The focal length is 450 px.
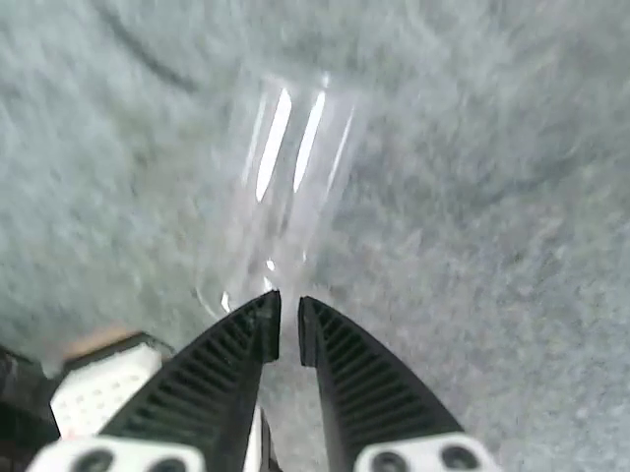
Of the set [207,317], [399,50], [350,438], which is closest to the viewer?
[350,438]

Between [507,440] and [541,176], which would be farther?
[507,440]

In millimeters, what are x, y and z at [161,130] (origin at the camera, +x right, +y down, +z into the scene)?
(-56, -39, 167)

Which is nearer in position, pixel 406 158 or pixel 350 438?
pixel 350 438

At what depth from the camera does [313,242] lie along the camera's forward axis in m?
0.19

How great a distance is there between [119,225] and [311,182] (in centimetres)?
8.4

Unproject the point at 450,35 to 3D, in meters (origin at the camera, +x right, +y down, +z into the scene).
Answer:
(0.045, -0.065, 0.146)

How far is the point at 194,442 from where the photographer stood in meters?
0.08

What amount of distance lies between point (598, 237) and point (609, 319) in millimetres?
44

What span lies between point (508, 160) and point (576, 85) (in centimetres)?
3.2

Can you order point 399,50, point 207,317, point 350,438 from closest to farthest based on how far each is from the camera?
point 350,438, point 399,50, point 207,317

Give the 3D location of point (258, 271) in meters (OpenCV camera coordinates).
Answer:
(-0.023, 0.017, 0.195)

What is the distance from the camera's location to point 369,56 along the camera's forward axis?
5.92 inches

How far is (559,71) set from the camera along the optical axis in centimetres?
14.9

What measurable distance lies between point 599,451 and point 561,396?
52 millimetres

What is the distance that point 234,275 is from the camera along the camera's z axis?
0.20m

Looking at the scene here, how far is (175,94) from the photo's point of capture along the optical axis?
0.16 metres

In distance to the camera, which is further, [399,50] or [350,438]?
[399,50]

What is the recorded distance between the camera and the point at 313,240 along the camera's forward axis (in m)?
0.19

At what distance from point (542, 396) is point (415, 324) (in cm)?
7.9

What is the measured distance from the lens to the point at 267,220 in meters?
0.18

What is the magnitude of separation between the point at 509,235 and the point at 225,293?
0.12 metres

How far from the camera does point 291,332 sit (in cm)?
21.2
